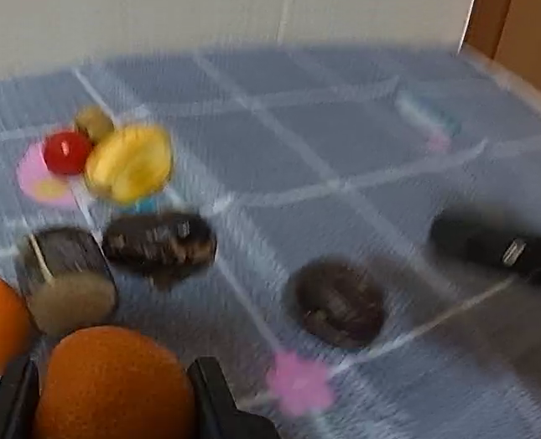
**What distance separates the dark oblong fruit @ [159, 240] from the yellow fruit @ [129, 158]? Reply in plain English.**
The distance of the dark oblong fruit @ [159, 240] from the yellow fruit @ [129, 158] is about 3.0 inches.

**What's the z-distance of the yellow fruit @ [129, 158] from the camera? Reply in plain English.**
The yellow fruit @ [129, 158] lies at roughly 9.8 inches from the camera.

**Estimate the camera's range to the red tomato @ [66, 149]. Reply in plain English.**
The estimated depth of the red tomato @ [66, 149] from the camera is 9.7 inches.

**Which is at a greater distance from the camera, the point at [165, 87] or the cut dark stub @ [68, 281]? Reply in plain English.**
Measured from the camera, the farther of the point at [165, 87] and the cut dark stub @ [68, 281] is the point at [165, 87].

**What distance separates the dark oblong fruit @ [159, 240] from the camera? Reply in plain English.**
The dark oblong fruit @ [159, 240] has a depth from the camera of 7.4 inches.

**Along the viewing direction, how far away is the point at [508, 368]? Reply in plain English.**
The distance between the lens and the point at [508, 368] is 9.1 inches.

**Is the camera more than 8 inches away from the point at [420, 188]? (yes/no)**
Yes

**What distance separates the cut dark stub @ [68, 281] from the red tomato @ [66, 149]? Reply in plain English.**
The direct distance between the cut dark stub @ [68, 281] and the red tomato @ [66, 149] works out to 4.2 inches.

